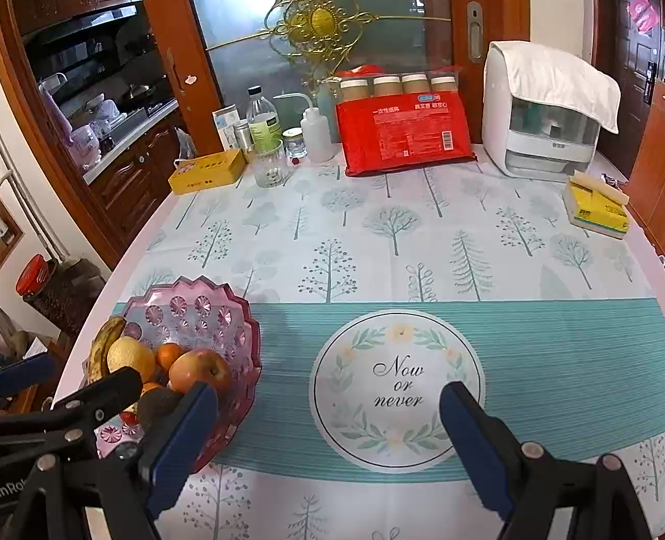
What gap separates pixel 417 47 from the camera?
0.61 meters

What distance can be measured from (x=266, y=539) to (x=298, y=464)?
0.310 ft

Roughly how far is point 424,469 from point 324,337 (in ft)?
0.67

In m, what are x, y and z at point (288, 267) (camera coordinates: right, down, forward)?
(-0.069, -0.004, 0.487)

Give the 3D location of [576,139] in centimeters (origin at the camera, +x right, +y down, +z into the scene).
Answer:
(51.6, -29.2, 47.8)

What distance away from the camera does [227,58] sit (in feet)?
2.14

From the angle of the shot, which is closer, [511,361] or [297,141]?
[511,361]

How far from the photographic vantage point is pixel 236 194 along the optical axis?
26.40 inches

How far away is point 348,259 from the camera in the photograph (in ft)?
1.58

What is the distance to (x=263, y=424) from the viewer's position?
12.67 inches

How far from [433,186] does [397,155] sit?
96mm

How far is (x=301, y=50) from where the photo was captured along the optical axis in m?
0.64

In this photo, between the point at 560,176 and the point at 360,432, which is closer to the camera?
the point at 360,432

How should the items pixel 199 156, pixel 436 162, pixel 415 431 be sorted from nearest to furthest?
pixel 415 431
pixel 436 162
pixel 199 156

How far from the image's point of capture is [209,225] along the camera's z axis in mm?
603

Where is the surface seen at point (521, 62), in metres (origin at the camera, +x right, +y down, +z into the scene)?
(0.340, -0.388, 0.404)

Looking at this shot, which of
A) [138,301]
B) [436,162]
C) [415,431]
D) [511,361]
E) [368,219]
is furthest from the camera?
[436,162]

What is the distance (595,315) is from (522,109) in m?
0.40

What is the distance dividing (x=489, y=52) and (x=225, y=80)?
2.107ft

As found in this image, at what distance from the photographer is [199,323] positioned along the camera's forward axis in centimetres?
40.0

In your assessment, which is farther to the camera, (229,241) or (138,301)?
(229,241)

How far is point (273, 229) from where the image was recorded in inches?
22.04

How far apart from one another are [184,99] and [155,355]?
73.2cm
